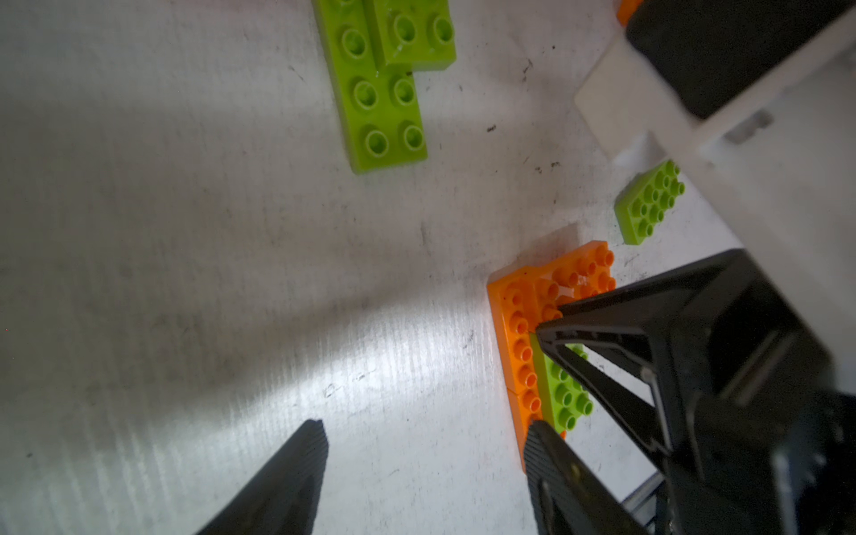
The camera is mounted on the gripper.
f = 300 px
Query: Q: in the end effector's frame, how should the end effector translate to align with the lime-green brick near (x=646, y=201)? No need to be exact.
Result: right by 16 centimetres / up by 3 centimetres
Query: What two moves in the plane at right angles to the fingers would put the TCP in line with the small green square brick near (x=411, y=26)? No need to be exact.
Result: left by 0 centimetres / up by 11 centimetres
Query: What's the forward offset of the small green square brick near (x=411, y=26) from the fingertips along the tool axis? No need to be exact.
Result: 7 centimetres
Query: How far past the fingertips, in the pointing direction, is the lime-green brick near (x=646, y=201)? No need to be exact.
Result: 14 centimetres
